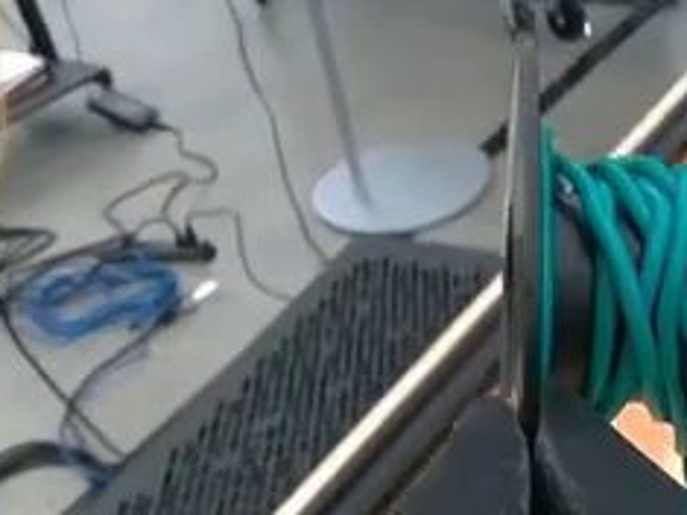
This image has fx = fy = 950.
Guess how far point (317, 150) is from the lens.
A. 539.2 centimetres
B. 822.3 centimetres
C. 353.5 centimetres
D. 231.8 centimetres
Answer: D.
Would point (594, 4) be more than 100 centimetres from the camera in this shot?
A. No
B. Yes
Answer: B.
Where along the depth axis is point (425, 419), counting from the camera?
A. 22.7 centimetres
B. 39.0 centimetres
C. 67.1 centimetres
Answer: B.
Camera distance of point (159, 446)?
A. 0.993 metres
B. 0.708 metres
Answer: B.
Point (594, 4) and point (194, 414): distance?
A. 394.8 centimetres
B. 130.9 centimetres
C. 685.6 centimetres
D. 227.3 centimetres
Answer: D.
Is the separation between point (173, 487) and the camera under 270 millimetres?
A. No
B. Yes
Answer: A.
